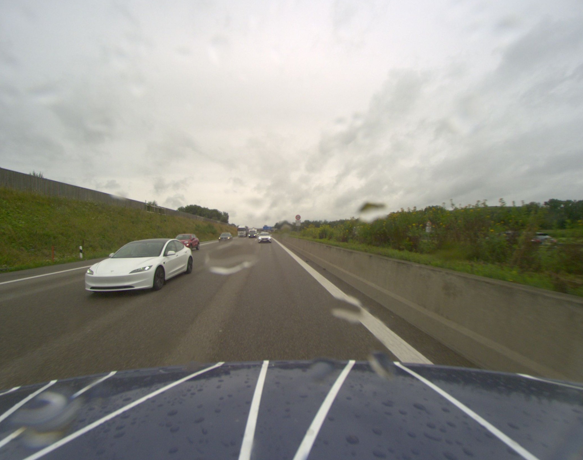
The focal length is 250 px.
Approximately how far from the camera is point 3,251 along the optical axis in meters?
14.3

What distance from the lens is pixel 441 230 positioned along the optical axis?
6.48 metres

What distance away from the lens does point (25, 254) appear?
15.5 metres

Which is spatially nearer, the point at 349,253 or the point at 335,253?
the point at 349,253

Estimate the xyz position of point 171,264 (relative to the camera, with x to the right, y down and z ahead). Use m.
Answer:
(-3.83, 1.10, 7.68)

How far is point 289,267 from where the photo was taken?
11513mm

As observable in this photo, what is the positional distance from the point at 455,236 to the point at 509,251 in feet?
6.75

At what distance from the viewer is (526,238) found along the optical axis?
5.10m

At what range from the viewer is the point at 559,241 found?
4413 millimetres

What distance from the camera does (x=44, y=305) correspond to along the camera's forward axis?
5.73 m

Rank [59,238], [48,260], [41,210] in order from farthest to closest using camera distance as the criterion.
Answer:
1. [41,210]
2. [59,238]
3. [48,260]

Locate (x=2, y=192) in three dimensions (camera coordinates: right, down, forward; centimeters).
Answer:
(-2572, -331, 2008)

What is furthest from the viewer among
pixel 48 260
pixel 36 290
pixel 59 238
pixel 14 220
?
pixel 59 238

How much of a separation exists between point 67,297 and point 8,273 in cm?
904

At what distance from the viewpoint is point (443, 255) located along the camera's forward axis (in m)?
6.30

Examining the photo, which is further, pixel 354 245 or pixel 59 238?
pixel 59 238

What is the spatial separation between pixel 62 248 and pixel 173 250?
60.1ft

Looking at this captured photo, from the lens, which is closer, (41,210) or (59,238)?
(59,238)

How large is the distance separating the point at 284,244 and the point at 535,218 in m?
25.5

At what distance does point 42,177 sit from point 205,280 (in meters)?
31.9

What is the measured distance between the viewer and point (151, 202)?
5789 centimetres

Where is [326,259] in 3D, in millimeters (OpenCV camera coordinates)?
(1283, 1176, 10256)

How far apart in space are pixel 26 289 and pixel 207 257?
9.76m
